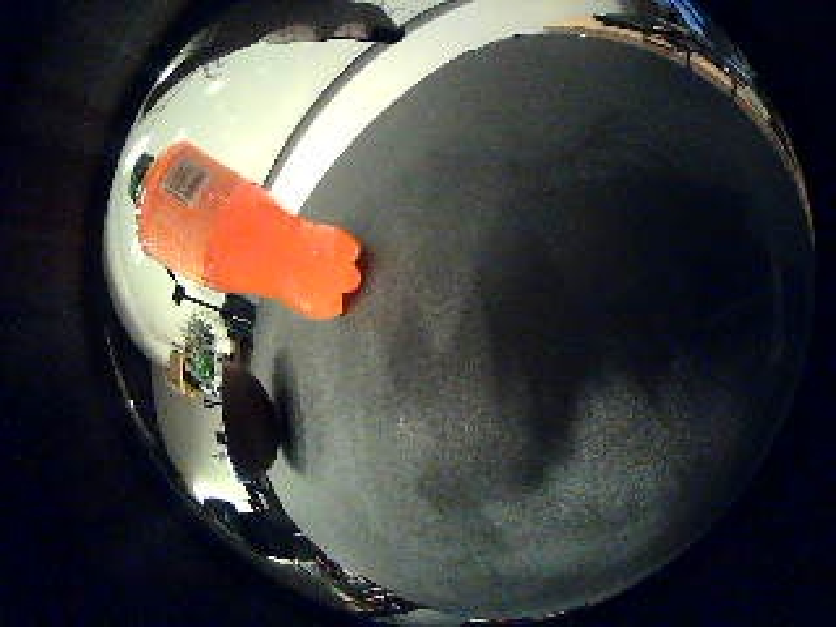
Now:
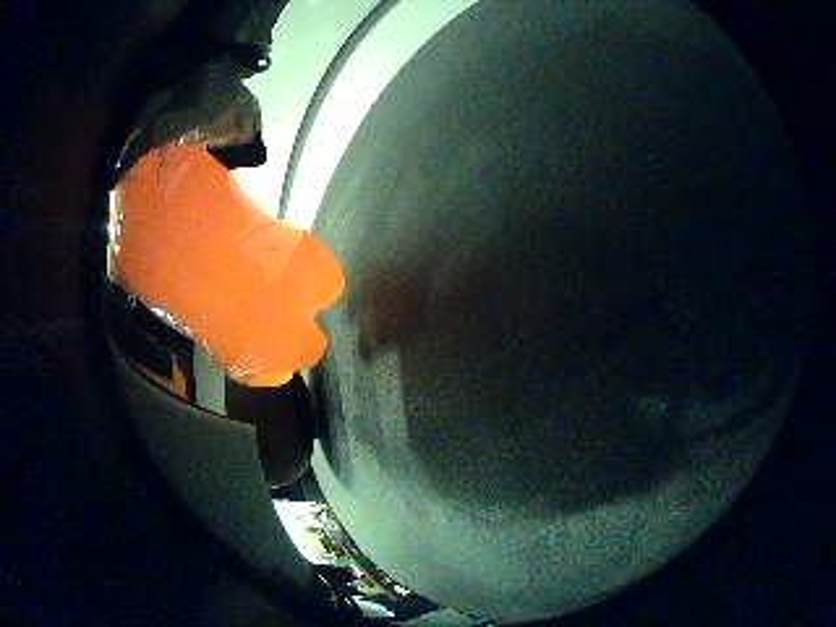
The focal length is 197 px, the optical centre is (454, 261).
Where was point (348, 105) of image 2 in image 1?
[307, 168]
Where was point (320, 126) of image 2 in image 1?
[281, 182]
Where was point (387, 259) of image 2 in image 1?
[320, 324]
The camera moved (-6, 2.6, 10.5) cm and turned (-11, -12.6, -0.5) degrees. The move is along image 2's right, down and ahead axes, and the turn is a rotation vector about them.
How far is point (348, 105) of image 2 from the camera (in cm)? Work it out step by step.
In image 1: (307, 168)
Lens distortion: too large to triangulate
Depth ≈ 37.6 cm
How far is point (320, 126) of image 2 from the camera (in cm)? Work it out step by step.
In image 1: (281, 182)
Lens distortion: too large to triangulate
Depth ≈ 40.0 cm
